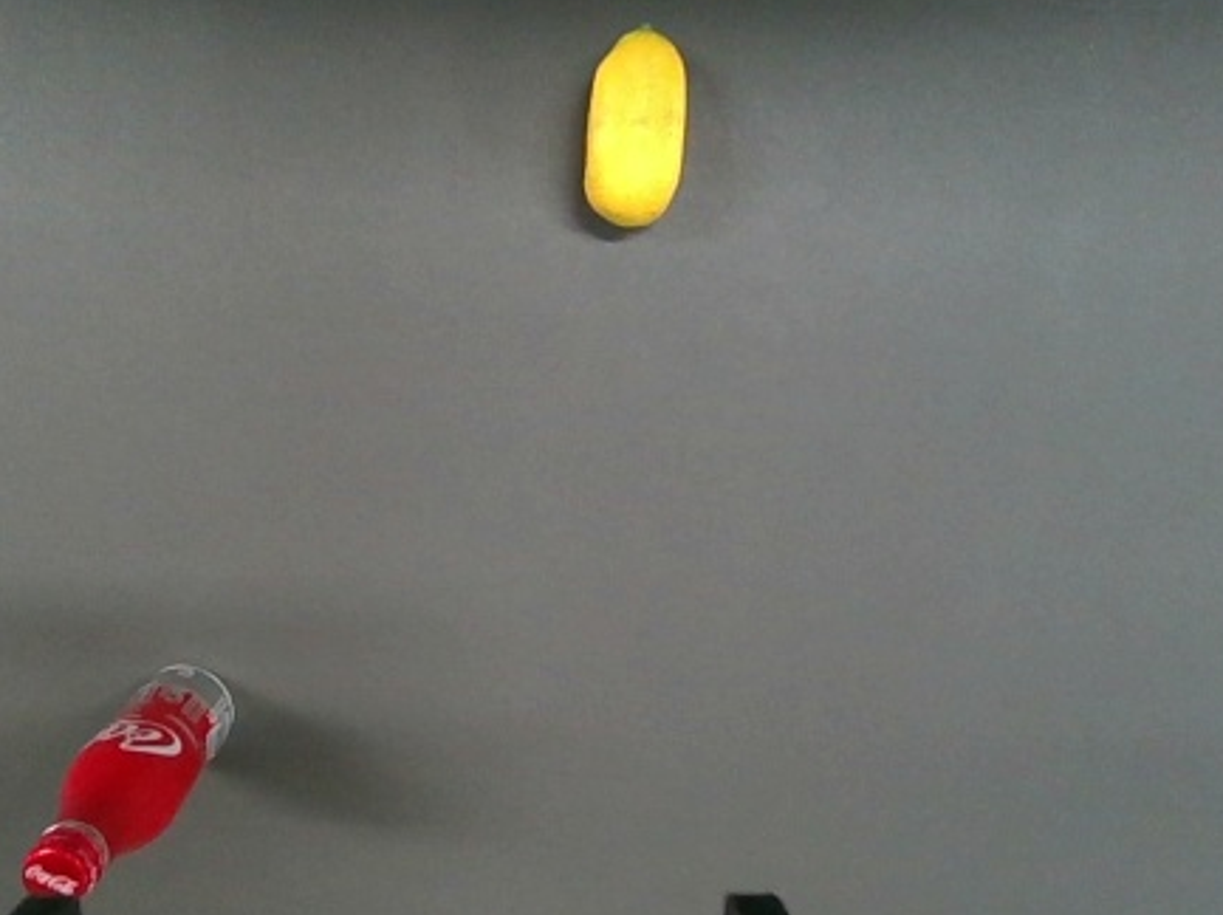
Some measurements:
[request] For a person facing the camera, which one is on their right, the red bottle @ (x=128, y=780) or the yellow fruit @ (x=631, y=139)?
[reply] the red bottle
[request] If you subtract the horizontal image position of the red bottle @ (x=128, y=780) from that of the yellow fruit @ (x=631, y=139), measured from the left edge, is the result positive?
[reply] yes
[request] Reading the picture upward from its lower edge, which comes last, the yellow fruit @ (x=631, y=139) or the red bottle @ (x=128, y=780)?
[reply] the yellow fruit
